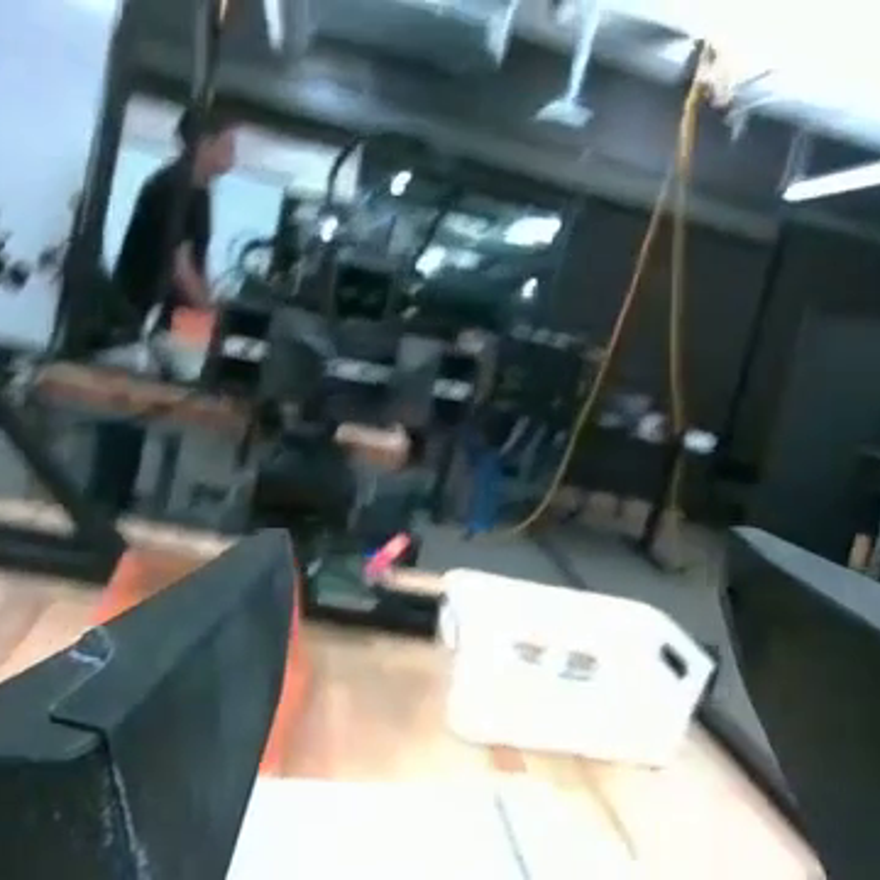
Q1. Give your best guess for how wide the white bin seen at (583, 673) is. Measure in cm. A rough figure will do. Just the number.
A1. 18

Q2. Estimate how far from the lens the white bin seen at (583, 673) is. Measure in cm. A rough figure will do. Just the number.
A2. 62

